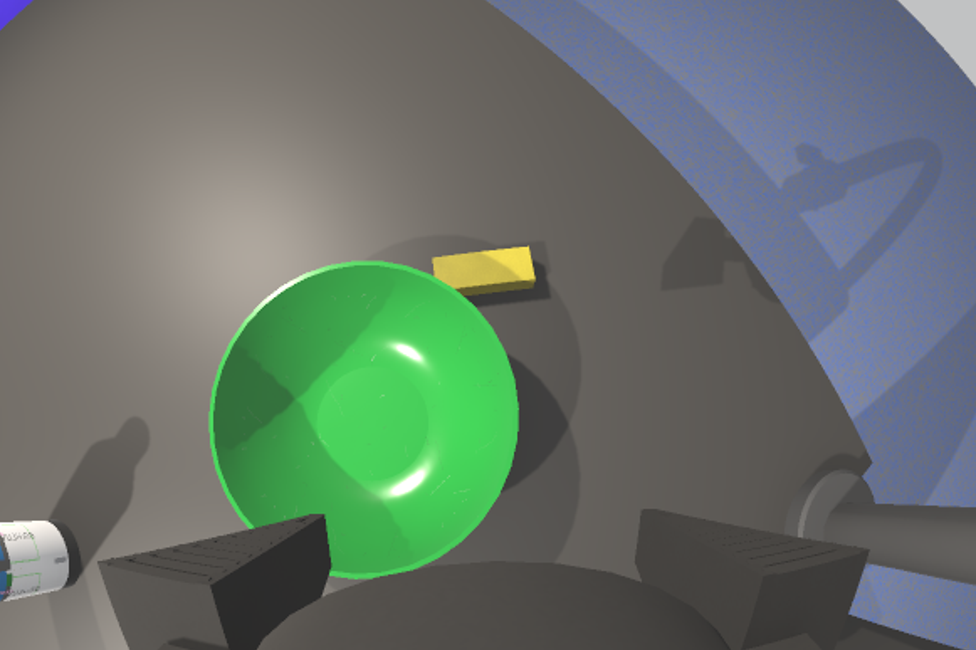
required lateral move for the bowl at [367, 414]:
Left
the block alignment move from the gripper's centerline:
Right 5mm; up 78mm
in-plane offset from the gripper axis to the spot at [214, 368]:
Left 191mm; up 14mm
